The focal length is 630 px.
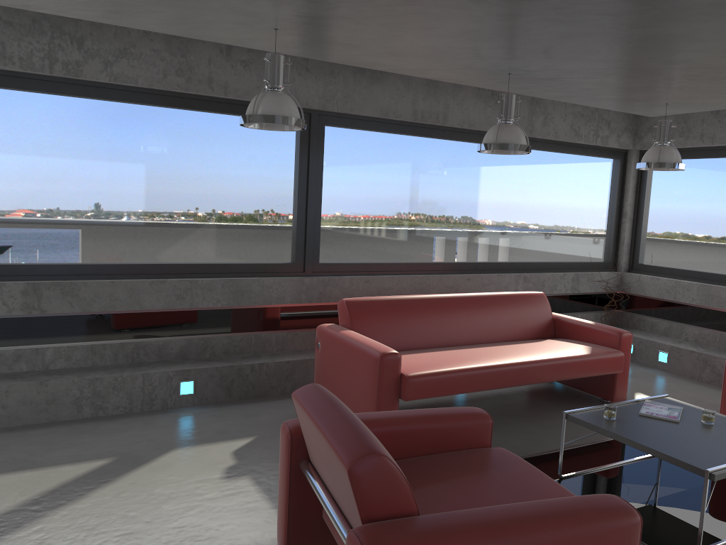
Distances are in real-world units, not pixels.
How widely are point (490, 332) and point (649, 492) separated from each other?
2069 millimetres

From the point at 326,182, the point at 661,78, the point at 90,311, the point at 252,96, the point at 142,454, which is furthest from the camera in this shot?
the point at 326,182

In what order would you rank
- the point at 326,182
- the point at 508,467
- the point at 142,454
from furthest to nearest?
the point at 326,182 → the point at 142,454 → the point at 508,467

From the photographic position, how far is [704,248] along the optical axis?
705 cm

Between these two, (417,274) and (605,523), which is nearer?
(605,523)

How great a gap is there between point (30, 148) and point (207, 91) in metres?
1.38

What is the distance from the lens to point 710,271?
22.9 ft

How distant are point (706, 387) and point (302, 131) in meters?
4.69

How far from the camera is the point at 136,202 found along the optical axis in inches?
198

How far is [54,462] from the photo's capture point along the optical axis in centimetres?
383

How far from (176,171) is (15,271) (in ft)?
4.64

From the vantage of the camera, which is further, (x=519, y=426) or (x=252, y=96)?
(x=252, y=96)

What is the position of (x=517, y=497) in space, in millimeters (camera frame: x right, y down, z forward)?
(623, 907, 2540)

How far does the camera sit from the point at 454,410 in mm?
3090

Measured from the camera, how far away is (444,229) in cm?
655

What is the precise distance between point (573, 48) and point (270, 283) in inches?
121

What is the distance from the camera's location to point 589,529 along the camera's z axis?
2079 millimetres

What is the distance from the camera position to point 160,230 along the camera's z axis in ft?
16.9

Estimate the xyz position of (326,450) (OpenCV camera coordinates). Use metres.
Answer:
(-0.13, 0.64, 2.26)

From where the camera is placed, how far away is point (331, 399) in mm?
2482

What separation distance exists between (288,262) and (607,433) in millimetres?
3127

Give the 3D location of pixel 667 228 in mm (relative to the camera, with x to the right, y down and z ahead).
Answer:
(3603, -516, 7438)

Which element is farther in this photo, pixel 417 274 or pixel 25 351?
pixel 417 274
